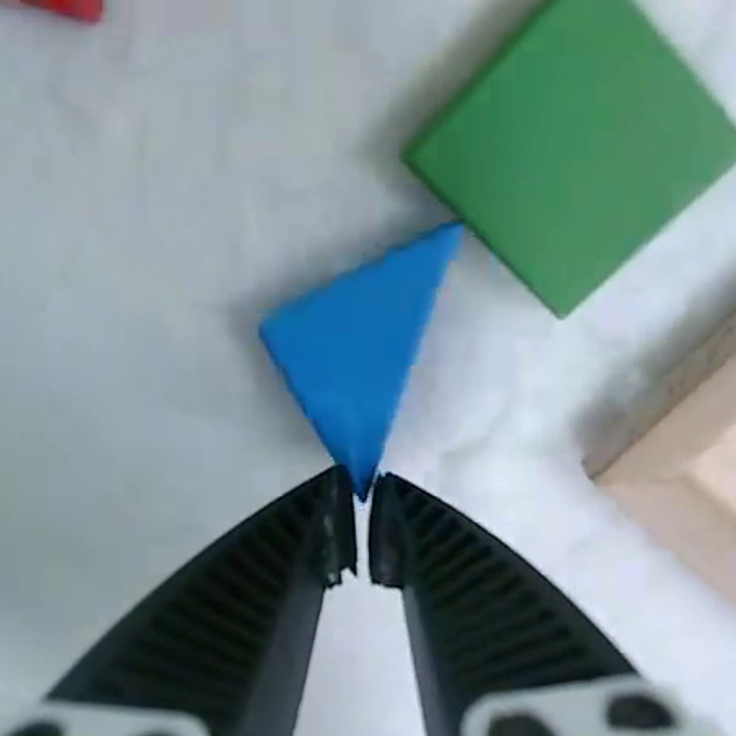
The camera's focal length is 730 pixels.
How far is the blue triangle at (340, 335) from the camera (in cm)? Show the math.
Real size ≈ 2.5 cm
Opposite edges: (272, 310), (414, 363)
Apparent size = √((414 − 272)² + (363 − 310)²) = 152 px
Distance from the camera = focal length × real size / apparent size = 730 × 2.5 / 152 = 12.0 cm
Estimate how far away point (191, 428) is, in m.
0.13
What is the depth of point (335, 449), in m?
0.12
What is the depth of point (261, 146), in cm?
11.3
